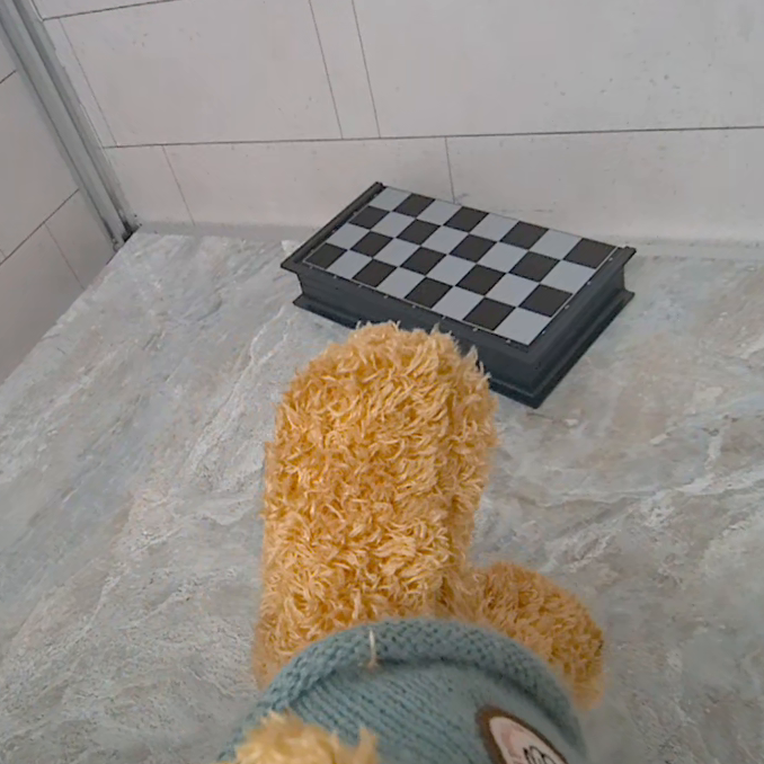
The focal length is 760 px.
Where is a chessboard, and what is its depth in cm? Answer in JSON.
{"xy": [424, 263], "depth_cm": 58.4}
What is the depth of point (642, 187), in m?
0.59
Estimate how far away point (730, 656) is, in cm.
37.8
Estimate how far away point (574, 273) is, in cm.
53.0
